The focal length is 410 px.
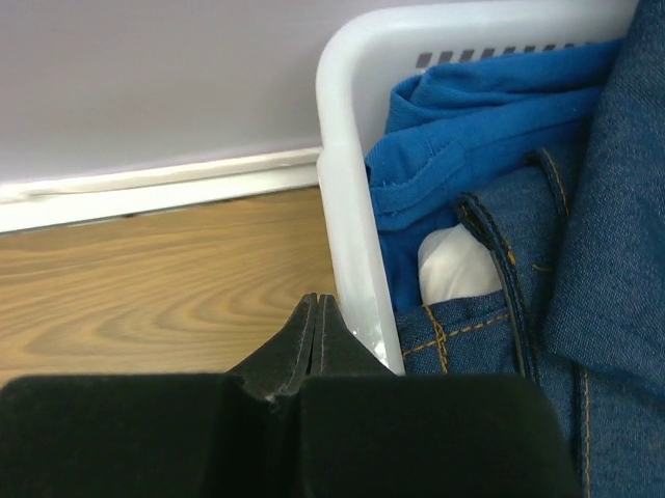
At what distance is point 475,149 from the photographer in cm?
18.7

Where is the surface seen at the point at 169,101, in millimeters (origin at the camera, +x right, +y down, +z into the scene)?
(-83, -75, 203)

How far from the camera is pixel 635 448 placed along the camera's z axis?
0.463ft

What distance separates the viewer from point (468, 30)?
17.9cm

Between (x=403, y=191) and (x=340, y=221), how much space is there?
49 mm

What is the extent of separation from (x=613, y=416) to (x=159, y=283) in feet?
0.73

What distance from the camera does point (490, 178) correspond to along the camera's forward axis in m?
0.20

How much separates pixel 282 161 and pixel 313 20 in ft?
0.31

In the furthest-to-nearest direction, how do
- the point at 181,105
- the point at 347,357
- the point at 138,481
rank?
the point at 181,105 → the point at 347,357 → the point at 138,481

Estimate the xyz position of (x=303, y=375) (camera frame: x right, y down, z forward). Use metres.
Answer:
(-0.006, 0.025, 0.081)

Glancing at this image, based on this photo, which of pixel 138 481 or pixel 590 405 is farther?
pixel 590 405

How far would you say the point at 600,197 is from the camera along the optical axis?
5.99 inches

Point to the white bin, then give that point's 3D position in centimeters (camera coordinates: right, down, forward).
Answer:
(348, 208), at (0.5, -1.6, 14.8)

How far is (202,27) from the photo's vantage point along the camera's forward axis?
16.6 centimetres

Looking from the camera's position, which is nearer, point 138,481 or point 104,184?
point 138,481

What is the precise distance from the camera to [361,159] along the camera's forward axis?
0.16m

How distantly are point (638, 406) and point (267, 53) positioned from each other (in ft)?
0.68

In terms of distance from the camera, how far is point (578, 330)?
5.48 inches
